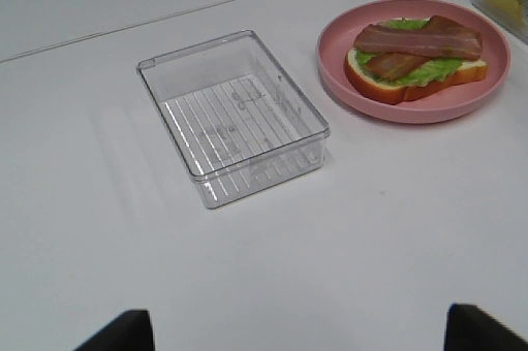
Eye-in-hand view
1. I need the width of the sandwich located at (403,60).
15.0 cm
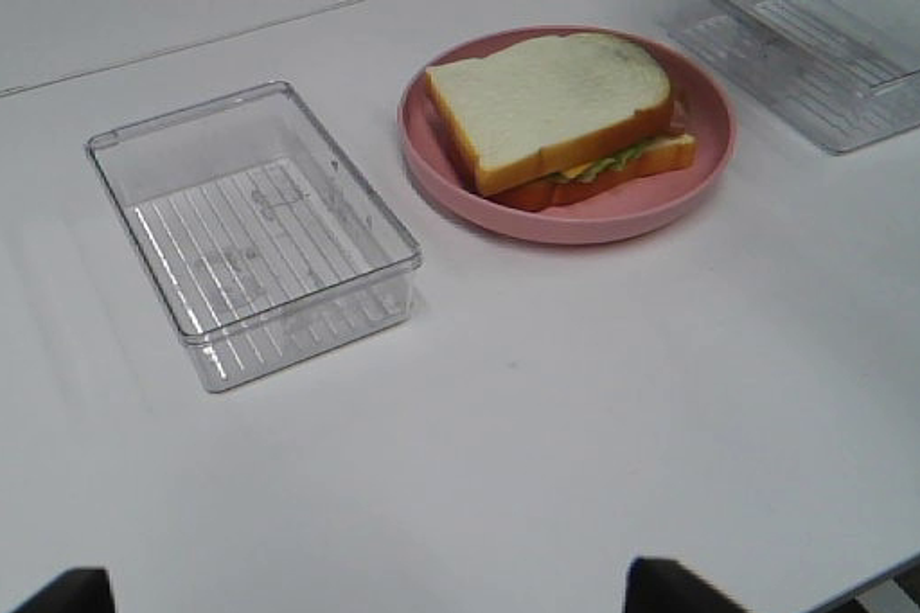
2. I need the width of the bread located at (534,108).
13.8 cm
